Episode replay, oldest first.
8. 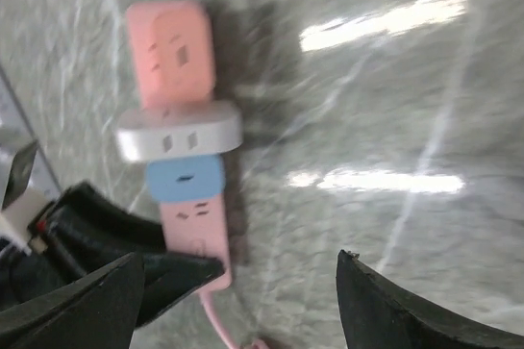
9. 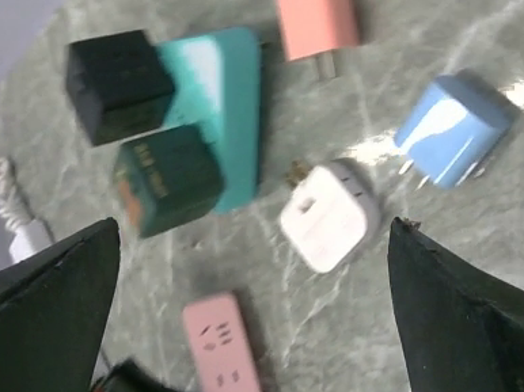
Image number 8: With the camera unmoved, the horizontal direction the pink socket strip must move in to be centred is right.
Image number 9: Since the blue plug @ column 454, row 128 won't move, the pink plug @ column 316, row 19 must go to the right in the image to meet it.
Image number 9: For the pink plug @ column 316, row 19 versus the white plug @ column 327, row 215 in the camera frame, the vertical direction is up.
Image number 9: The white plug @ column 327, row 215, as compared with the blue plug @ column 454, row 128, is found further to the left in the image.
